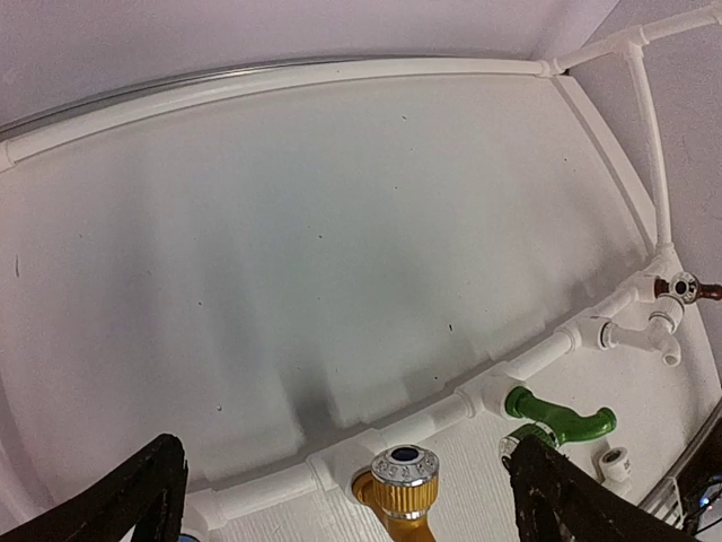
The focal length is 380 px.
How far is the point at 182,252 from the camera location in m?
0.344

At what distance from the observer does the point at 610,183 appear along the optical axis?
0.540 m

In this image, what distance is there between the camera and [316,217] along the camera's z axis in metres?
0.389

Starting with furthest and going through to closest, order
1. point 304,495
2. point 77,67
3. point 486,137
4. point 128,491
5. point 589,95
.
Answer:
point 589,95
point 486,137
point 77,67
point 304,495
point 128,491

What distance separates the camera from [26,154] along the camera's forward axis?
32.5 centimetres

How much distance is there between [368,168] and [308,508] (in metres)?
0.353

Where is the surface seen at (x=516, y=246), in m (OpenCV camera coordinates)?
(0.199, -0.021, 0.435)

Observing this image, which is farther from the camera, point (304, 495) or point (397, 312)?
point (397, 312)

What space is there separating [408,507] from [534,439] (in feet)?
0.422

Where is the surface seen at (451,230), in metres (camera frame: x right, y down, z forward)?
(0.113, -0.037, 0.421)

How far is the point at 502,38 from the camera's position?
0.564 m

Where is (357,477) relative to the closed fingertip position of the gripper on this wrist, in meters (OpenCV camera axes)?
(0.004, 0.102, 0.157)

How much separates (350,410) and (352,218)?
0.629ft

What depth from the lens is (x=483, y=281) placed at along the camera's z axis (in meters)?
0.406

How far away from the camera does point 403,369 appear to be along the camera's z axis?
0.351 meters

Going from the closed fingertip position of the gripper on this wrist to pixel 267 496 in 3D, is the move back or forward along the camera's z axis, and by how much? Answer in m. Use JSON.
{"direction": "forward", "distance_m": 0.168}

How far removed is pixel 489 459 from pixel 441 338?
13.5cm

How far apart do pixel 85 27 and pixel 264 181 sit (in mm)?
297

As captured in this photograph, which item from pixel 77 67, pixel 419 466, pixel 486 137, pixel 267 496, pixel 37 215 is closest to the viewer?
pixel 419 466

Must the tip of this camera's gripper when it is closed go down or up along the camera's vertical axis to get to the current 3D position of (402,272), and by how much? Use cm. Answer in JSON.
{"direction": "up", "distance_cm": 4.3}

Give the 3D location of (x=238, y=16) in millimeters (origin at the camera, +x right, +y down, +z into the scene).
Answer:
(-139, -306, 394)

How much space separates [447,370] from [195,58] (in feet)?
1.582

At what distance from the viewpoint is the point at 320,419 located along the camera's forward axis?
31.8 cm

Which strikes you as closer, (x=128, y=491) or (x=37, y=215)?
(x=128, y=491)

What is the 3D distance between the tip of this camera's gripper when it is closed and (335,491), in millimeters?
250

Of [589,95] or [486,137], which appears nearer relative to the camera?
[486,137]

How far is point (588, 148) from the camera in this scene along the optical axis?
558 mm
